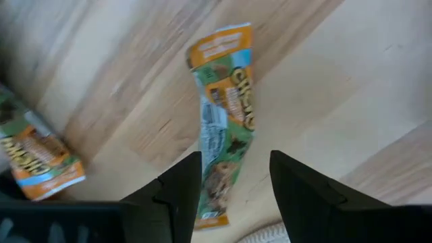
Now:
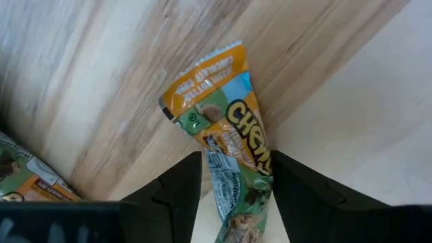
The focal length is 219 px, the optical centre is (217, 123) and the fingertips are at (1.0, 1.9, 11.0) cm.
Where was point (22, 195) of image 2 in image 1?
[21, 140]
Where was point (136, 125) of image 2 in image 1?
[129, 87]
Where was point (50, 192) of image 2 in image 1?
[44, 142]
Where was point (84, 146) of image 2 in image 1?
[81, 101]
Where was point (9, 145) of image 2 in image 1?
[9, 95]
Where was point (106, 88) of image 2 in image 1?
[106, 50]
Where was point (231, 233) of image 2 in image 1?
[212, 175]
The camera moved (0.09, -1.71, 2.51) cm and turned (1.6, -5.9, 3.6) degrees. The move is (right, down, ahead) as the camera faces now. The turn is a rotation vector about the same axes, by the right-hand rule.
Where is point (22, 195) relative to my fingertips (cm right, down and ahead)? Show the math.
Match in image 1: (21, 140)
Lens distortion: small
Without the rotation = (21, 140) rotated by (-1.6, 5.9, -3.6) degrees = (59, 155)
Disparity in y = 155 − 195 = -40 px
Pixels from centre = 155 − 123 = 32 px
Depth = (focal length × move down − pixels from centre × move ahead) ÷ disparity = (219 × (-1.71) − 32 × 2.51) ÷ (-40) = (-374.49 − 80.32) ÷ (-40) = -454.81 ÷ (-40) = 11.4 cm
Right of the camera ≈ -10.3 cm
Down from the camera ≈ 3.8 cm
From the fingertips = (right, down, depth) − fingertips = (-10.3, 3.8, 11.4) − (1.0, 1.9, 11.0) = (-11.3, 1.9, 0.4) cm
If I closed now, would that point be between the fingertips? no
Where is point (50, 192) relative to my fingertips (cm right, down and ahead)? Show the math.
Match in image 1: (44, 142)
Lens distortion: small
Without the rotation = (44, 142) rotated by (-1.6, 5.9, -3.6) degrees = (79, 156)
Disparity in y = 156 − 192 = -36 px
Pixels from centre = 156 − 123 = 33 px
Depth = (focal length × move down − pixels from centre × move ahead) ÷ disparity = (219 × (-1.71) − 33 × 2.51) ÷ (-36) = (-374.49 − 82.83) ÷ (-36) = -457.32 ÷ (-36) = 12.7 cm
Right of the camera ≈ -9.8 cm
Down from the camera ≈ 4.1 cm
From the fingertips = (right, down, depth) − fingertips = (-9.8, 4.1, 12.7) − (1.0, 1.9, 11.0) = (-10.8, 2.2, 1.7) cm
If I closed now, would that point be between the fingertips? no
